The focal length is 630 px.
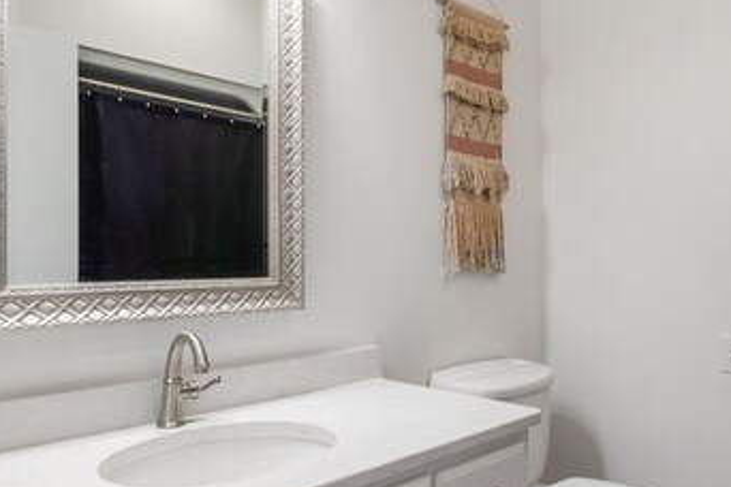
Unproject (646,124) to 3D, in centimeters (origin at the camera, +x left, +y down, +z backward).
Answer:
(-95, -40, -205)

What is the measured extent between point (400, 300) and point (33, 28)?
3.62ft

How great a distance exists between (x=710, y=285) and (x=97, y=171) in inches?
68.2

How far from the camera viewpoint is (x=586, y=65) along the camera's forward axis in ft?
7.25

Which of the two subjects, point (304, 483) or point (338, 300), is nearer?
point (304, 483)

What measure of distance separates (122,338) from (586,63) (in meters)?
1.76

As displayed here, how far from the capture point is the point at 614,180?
2131mm

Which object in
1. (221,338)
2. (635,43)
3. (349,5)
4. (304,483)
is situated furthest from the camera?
(635,43)

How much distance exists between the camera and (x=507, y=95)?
2219mm

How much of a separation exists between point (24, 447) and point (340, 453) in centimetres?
56

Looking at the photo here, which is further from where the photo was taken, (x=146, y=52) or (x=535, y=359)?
(x=535, y=359)

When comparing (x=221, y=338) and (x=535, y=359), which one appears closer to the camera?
(x=221, y=338)

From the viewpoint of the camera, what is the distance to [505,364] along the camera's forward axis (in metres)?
2.01

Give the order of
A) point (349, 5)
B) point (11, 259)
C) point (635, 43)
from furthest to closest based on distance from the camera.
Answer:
point (635, 43)
point (349, 5)
point (11, 259)

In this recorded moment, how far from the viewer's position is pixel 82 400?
1243mm

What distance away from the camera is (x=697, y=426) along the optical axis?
6.30 ft

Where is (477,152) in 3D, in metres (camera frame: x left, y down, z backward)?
(-0.38, -0.30, -2.07)

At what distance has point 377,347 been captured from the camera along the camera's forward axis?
1742mm

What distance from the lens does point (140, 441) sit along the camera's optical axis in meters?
1.20

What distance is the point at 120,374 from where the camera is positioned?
1.33 metres

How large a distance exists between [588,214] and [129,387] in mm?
1597

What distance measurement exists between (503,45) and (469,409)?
1.34 m

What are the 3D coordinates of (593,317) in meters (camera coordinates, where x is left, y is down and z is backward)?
(-0.82, 0.26, -2.19)
